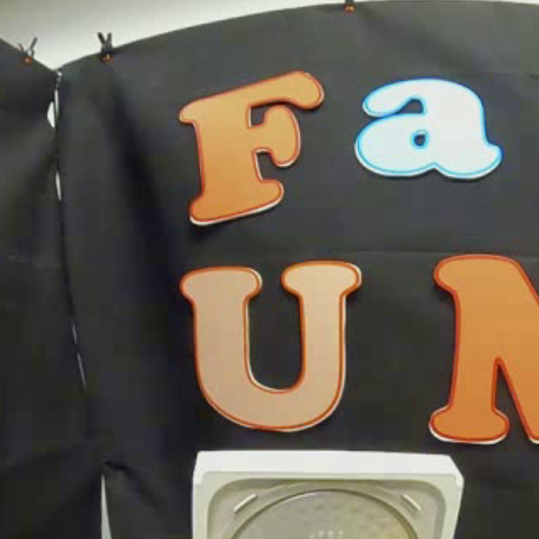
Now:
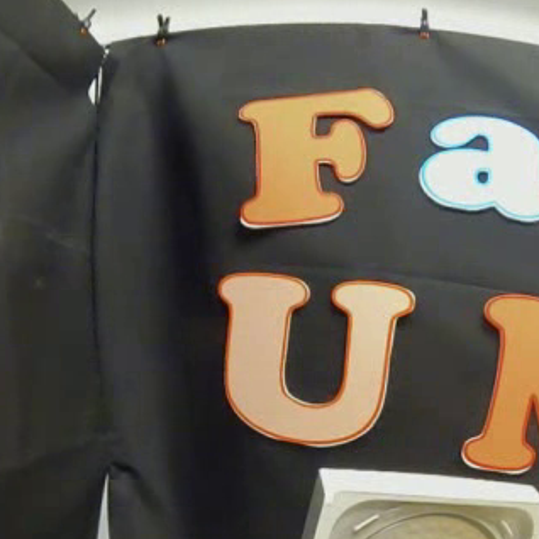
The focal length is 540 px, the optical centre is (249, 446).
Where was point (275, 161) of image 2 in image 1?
[216, 157]
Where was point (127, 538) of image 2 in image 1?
[128, 534]
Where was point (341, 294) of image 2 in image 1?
[290, 277]
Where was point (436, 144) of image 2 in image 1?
[369, 115]
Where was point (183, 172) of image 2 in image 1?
[140, 178]
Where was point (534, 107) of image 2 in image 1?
[468, 62]
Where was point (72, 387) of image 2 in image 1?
[54, 394]
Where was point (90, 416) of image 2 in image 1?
[78, 420]
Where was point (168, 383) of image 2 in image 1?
[147, 383]
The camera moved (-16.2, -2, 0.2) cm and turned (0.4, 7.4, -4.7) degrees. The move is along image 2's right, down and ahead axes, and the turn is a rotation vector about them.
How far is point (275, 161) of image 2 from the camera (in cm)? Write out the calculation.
Same point in image 1: (216, 157)
Lens distortion: too large to triangulate
Depth by eye ≈ 82.3 cm
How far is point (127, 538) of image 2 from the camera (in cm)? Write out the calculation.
Same point in image 1: (128, 534)
Lens distortion: too large to triangulate
Depth by eye ≈ 103.0 cm
